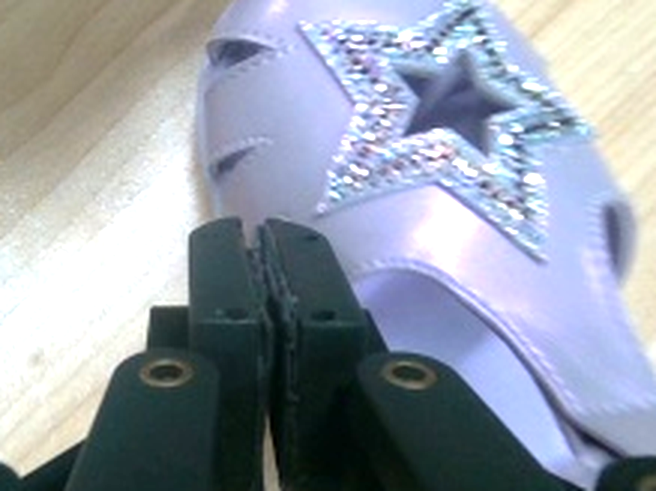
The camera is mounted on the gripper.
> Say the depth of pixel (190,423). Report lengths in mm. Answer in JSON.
{"estimate_mm": 65}
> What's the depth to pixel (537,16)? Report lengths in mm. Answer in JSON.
{"estimate_mm": 173}
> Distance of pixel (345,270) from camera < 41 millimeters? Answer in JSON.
{"estimate": false}
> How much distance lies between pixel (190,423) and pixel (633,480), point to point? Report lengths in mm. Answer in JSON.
{"estimate_mm": 42}
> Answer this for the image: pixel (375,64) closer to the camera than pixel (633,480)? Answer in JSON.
{"estimate": false}
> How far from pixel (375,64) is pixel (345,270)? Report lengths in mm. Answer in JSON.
{"estimate_mm": 30}
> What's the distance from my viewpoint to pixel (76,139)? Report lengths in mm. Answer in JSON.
{"estimate_mm": 139}
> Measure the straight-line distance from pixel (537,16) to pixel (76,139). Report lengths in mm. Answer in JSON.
{"estimate_mm": 115}
